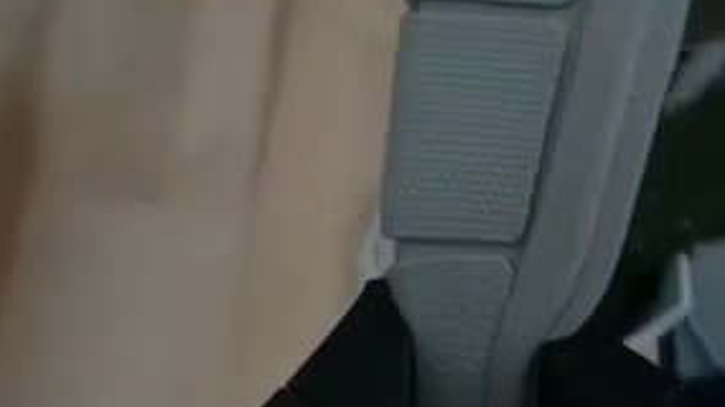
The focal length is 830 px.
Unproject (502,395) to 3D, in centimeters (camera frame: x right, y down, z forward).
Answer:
(1.5, 2.1, 8.8)

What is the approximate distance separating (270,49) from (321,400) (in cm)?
44.9

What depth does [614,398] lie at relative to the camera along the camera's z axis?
7.1 centimetres

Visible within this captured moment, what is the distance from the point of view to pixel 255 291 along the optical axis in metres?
0.45

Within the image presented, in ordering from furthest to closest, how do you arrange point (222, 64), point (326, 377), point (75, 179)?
point (222, 64), point (75, 179), point (326, 377)

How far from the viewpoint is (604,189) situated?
0.287ft

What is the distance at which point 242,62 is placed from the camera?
19.39 inches

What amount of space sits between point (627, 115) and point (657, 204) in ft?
0.95

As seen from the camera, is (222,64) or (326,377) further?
(222,64)

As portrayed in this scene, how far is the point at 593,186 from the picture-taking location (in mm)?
87

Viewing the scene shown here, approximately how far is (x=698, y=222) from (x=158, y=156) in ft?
0.90

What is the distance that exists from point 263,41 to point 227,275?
150mm

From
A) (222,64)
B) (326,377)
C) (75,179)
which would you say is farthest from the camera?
(222,64)

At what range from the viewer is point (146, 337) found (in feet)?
1.36

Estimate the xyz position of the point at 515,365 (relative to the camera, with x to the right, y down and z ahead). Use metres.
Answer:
(0.016, 0.017, 0.088)

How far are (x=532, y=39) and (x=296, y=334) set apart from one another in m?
0.39

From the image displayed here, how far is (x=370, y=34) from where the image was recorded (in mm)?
551

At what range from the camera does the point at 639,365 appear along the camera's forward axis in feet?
0.26

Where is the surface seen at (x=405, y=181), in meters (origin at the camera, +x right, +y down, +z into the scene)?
(0.005, -0.002, 0.088)

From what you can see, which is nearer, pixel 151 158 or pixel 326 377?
pixel 326 377

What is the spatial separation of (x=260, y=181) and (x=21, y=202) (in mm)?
130

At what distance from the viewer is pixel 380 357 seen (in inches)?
3.24
